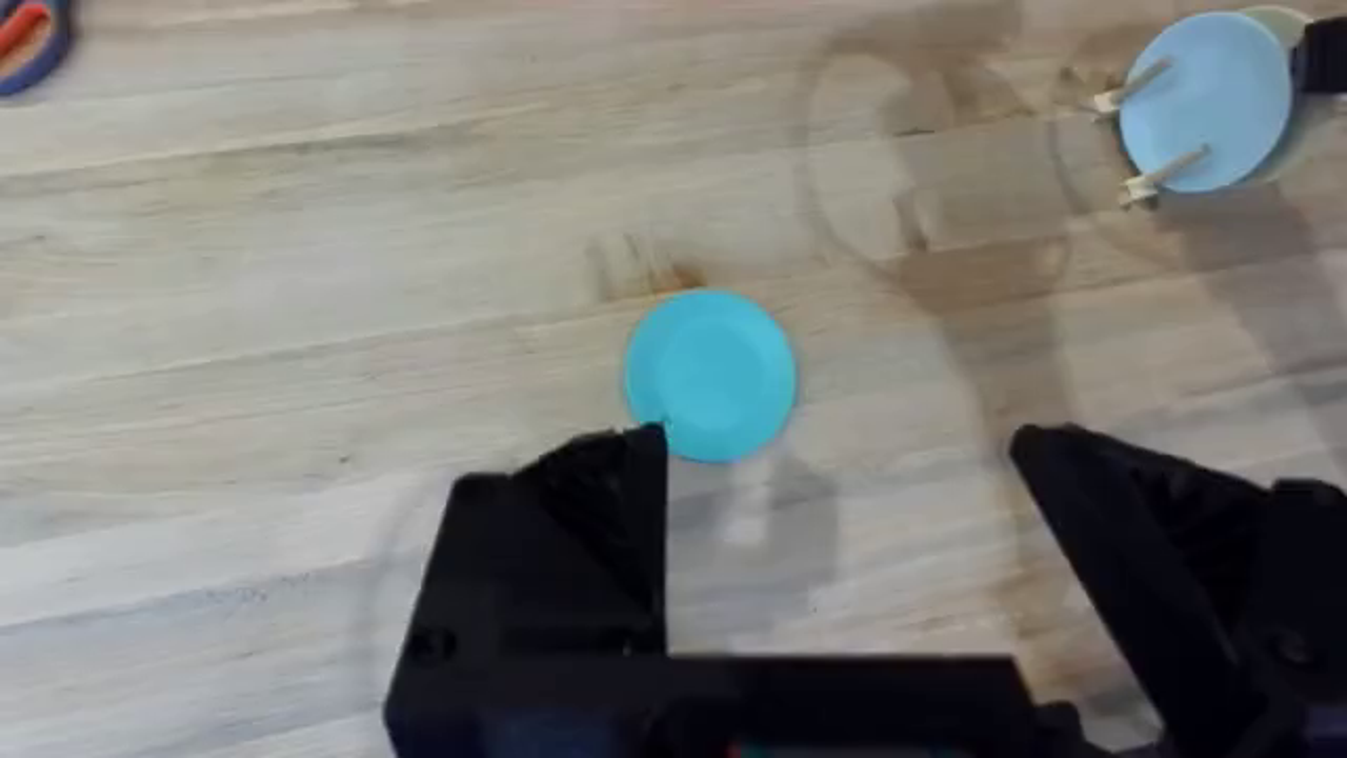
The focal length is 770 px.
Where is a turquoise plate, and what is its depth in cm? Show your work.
Pixel: (708, 377)
Opposite edges: (624, 375), (796, 375)
Size in pixels = 796 − 624 = 172 px
Real size ≈ 11.6 cm
Distance from the camera = focal length × real size ÷ size in pixels = 770 × 11.6 ÷ 172 = 51.9 cm
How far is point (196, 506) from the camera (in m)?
0.468
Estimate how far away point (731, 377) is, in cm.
51.3
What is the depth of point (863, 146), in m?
0.554
